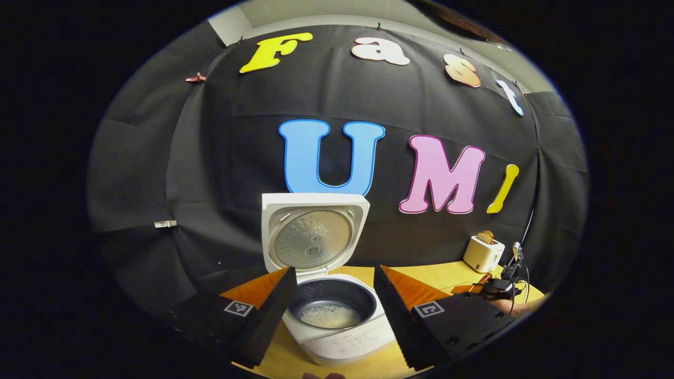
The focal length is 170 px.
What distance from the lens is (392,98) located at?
0.476 metres

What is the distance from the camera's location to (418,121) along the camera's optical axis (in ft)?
1.610

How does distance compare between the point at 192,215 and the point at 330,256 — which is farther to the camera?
the point at 192,215

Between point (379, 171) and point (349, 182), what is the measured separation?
10.8cm

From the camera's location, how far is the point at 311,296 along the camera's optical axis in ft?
1.310

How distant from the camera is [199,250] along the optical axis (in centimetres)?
51.6

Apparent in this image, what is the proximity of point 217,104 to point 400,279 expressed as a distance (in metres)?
0.799

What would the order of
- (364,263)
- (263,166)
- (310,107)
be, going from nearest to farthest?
(310,107), (263,166), (364,263)

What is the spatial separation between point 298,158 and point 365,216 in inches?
11.85

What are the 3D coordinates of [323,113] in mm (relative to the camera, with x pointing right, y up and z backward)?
(-43, 293, -493)

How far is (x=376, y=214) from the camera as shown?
589mm

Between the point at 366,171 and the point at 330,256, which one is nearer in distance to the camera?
the point at 330,256

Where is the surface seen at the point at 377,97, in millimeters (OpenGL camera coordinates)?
(137, 370, -477)

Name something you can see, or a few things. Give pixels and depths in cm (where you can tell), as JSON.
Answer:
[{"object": "white rice cooker", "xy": [342, 342]}, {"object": "dark pot", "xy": [330, 315], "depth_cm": 35.9}, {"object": "toaster", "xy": [483, 252]}]

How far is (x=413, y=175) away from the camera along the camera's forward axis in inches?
21.35

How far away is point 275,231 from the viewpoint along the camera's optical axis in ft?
1.007

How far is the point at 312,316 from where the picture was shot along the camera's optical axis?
1.146 ft

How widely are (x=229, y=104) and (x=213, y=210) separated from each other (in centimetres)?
49.4
